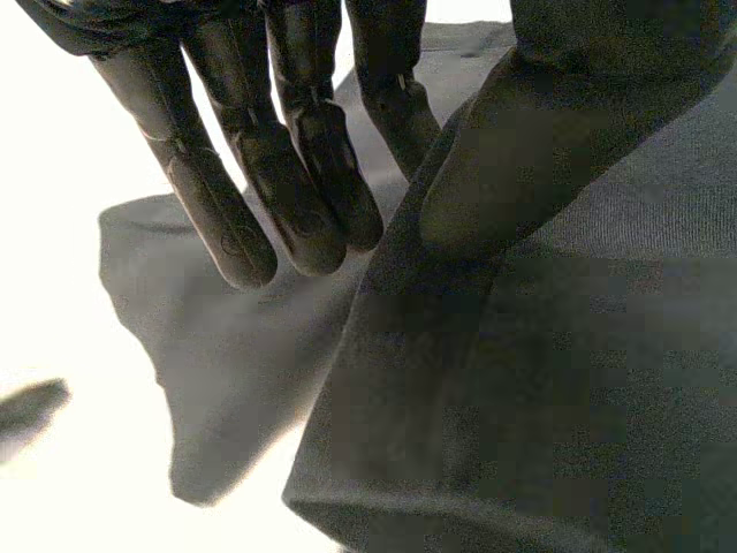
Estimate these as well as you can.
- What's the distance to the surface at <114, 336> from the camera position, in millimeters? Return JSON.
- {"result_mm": 348}
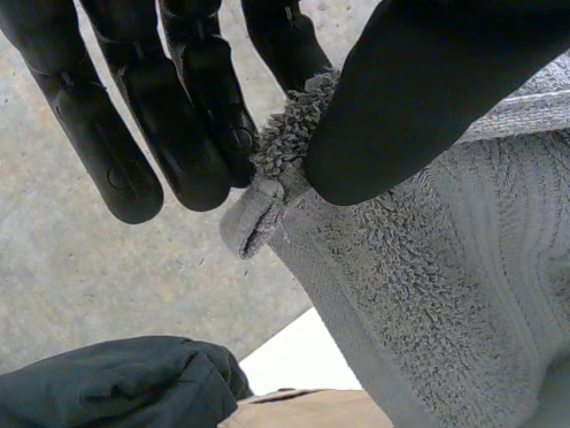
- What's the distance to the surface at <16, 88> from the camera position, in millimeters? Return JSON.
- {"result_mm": 581}
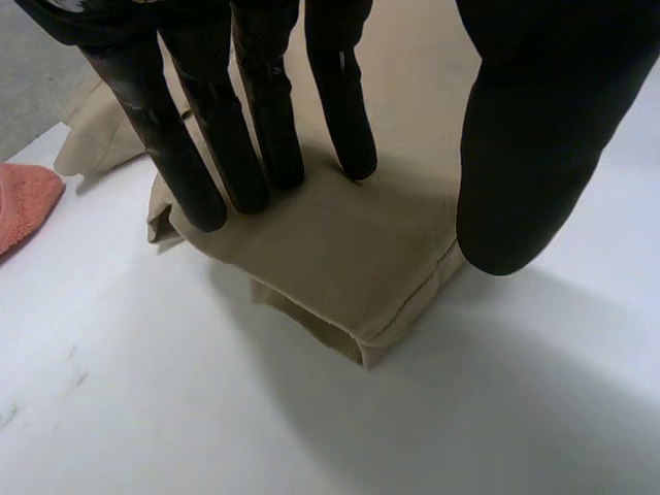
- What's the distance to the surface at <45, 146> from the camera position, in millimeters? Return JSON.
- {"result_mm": 552}
